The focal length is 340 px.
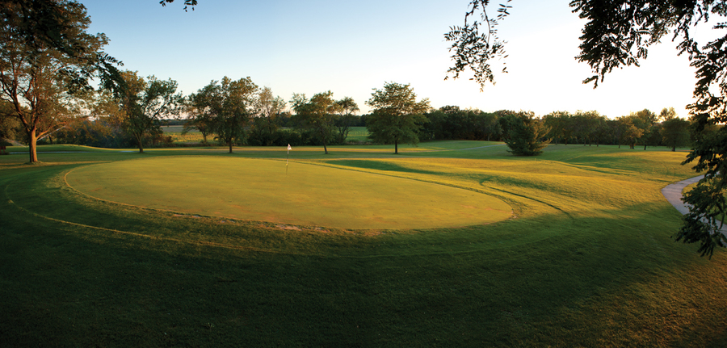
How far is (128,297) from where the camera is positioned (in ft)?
14.0

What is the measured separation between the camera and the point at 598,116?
200 feet

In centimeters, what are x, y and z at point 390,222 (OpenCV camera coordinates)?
(64, 114, 794)

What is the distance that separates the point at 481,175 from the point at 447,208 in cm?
1155

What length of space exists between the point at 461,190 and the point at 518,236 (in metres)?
6.74

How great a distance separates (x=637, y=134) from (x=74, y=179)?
7117cm

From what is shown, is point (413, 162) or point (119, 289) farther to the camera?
point (413, 162)

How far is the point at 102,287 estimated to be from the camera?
14.7 feet

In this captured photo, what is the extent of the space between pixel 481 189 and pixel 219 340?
13523 mm

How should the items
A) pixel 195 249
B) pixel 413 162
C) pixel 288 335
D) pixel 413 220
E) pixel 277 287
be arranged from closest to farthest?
1. pixel 288 335
2. pixel 277 287
3. pixel 195 249
4. pixel 413 220
5. pixel 413 162

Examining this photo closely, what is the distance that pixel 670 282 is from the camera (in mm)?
5629

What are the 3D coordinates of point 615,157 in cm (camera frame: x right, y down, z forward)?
(2667, -171, 3569)

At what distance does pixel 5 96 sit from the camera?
24031 mm

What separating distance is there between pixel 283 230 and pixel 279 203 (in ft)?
9.37

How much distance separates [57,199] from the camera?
8.75m

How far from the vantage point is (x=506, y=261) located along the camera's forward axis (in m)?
5.87

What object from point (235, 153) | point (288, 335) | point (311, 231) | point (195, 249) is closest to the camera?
point (288, 335)

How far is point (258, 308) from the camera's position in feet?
13.9

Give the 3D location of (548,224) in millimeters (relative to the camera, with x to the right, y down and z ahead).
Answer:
(4900, 1324, 8930)

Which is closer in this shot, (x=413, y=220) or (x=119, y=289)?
(x=119, y=289)

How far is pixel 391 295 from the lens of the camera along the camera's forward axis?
15.3 feet

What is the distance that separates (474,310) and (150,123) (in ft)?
151

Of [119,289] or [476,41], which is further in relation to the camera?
[476,41]
